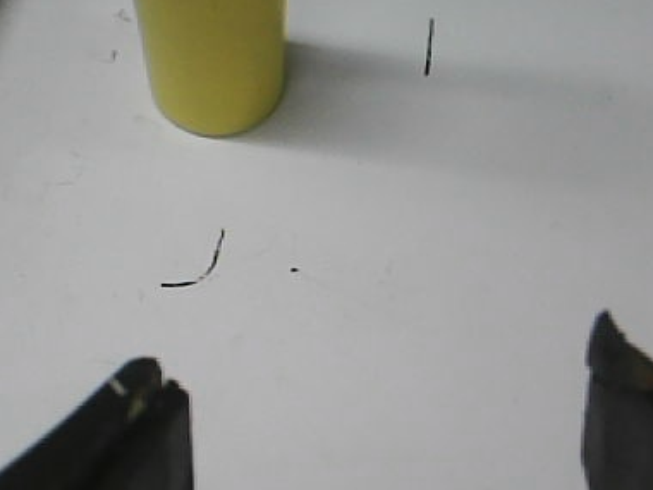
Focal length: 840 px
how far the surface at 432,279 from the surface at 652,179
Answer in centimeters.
Approximately 12.4 cm.
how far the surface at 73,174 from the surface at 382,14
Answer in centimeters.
Approximately 17.6 cm.
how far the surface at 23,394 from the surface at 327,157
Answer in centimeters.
Approximately 16.3 cm.
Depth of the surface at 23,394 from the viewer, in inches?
Depth: 13.4 in.
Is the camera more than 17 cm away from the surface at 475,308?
yep
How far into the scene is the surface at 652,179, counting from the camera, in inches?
Approximately 15.9 in.
